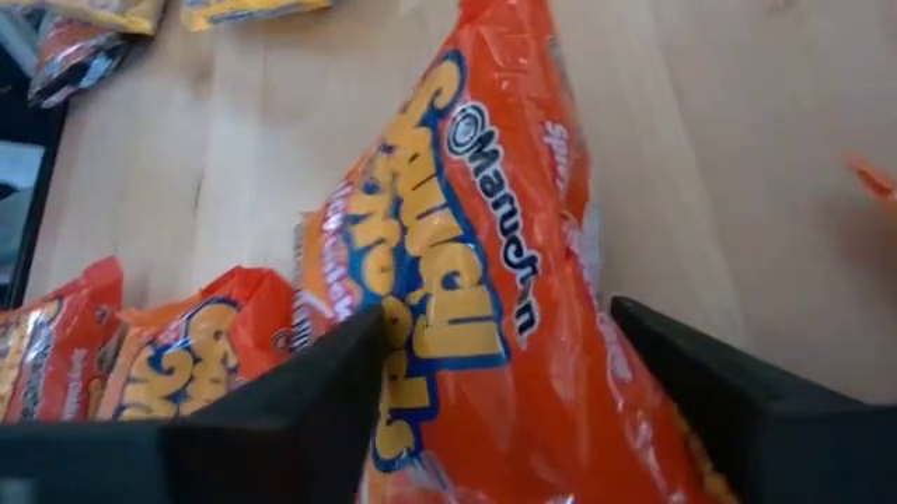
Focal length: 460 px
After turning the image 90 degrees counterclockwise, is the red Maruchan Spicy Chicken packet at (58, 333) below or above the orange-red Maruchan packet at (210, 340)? Below.
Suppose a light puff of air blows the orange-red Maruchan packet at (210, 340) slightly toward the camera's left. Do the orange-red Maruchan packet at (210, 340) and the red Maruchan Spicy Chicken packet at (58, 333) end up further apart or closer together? Closer together.
